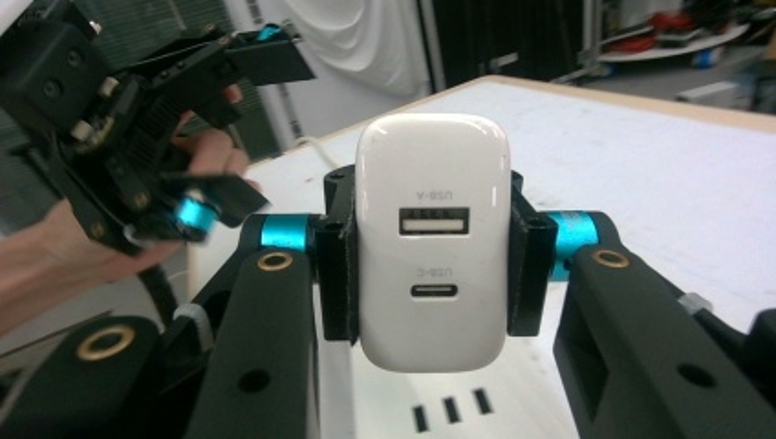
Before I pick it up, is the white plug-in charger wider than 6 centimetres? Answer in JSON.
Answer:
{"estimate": false}
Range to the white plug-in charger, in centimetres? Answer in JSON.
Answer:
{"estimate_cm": 8.7}
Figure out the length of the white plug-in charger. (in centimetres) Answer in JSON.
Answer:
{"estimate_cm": 5.8}
